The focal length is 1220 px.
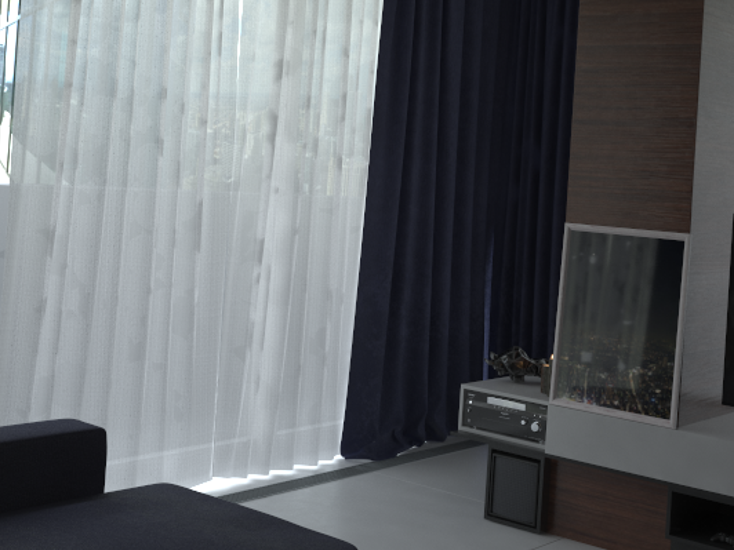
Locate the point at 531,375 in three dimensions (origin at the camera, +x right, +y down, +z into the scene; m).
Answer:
(0.69, 0.42, 5.29)

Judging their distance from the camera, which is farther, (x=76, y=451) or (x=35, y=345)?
(x=35, y=345)

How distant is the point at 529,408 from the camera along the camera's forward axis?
4972 millimetres

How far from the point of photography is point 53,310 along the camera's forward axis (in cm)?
435

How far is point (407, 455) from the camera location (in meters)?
6.03

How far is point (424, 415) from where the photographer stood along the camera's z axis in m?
6.22

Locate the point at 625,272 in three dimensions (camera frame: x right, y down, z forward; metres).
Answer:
(0.96, -0.02, 4.67)

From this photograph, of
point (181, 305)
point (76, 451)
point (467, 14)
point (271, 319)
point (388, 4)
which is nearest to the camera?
point (76, 451)

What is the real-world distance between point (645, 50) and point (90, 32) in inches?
81.4

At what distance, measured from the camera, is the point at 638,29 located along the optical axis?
4.62 meters

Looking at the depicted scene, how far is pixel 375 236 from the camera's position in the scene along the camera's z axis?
583cm

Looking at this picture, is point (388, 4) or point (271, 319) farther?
point (388, 4)

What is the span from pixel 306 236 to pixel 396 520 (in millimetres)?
1293

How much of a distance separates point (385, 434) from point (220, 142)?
1882mm

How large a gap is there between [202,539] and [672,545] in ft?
6.55

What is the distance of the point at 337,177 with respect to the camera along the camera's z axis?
5504mm

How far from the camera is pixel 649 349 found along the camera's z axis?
4.61 m

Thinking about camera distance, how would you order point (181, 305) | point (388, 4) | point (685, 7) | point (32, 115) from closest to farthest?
point (32, 115) < point (685, 7) < point (181, 305) < point (388, 4)

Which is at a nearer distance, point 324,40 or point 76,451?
point 76,451

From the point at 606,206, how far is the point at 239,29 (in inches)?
69.2

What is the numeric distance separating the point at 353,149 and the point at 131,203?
134 centimetres

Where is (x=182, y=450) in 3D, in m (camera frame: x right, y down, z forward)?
(-0.74, 0.70, 4.95)

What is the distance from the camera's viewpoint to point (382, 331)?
5.90 metres
